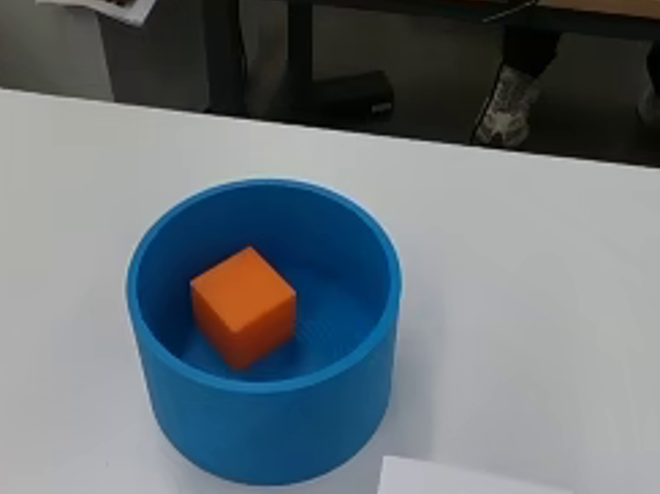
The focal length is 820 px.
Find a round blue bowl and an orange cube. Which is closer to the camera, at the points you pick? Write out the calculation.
Round blue bowl: pixel (172, 384), depth ≈ 46.4 cm
Orange cube: pixel (245, 305), depth ≈ 54.1 cm
Compare the depths: 46.4 < 54.1
Answer: round blue bowl
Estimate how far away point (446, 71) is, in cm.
220.9
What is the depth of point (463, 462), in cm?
50.6
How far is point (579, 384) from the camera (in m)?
0.539
